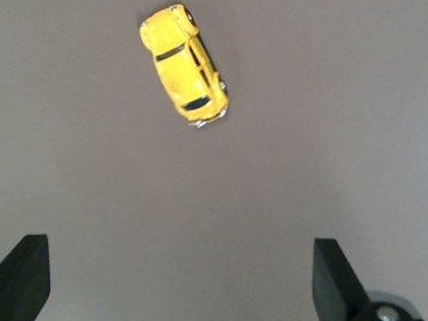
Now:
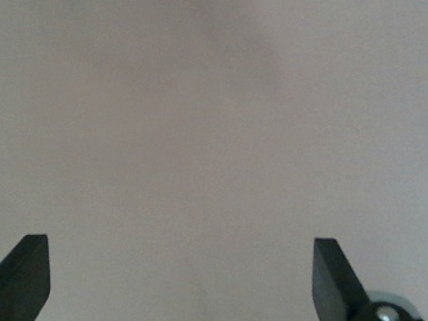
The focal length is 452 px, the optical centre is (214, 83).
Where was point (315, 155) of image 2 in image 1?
[377, 248]
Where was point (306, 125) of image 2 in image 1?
[370, 228]
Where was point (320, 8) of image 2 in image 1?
[380, 149]
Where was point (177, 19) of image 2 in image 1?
[267, 154]
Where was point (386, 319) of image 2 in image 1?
on the gripper
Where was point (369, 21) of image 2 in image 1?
[417, 158]
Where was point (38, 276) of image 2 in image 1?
on the gripper
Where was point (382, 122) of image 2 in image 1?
[426, 226]
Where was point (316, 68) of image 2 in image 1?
[377, 190]
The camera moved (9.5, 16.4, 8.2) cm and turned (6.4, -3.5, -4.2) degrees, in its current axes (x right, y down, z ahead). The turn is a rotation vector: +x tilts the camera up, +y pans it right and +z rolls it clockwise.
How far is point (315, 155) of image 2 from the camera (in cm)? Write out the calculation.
Match in image 1: (377, 248)
Lens distortion: small
With the camera's turn undone = (377, 248) rotated by (-6.4, 3.5, 4.2) degrees = (403, 327)
Shift in y = 327 − 155 = 172 px
Pixels from centre = 327 − 83 = 244 px
Depth = (focal length × move down − pixels from centre × move ahead) ÷ shift = (452 × 16.4 − 244 × 8.2) ÷ 172 = (7412.8 − 2000.8) ÷ 172 = 5412 ÷ 172 = 31.5 cm
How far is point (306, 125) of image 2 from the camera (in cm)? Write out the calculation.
Match in image 1: (370, 228)
Lens distortion: small
With the camera's turn undone = (370, 228) rotated by (-6.4, 3.5, 4.2) degrees = (396, 303)
Shift in y = 303 − 125 = 178 px
Pixels from centre = 303 − 83 = 220 px
Depth = (focal length × move down − pixels from centre × move ahead) ÷ shift = (452 × 16.4 − 220 × 8.2) ÷ 178 = (7412.8 − 1804) ÷ 178 = 5608.8 ÷ 178 = 31.5 cm
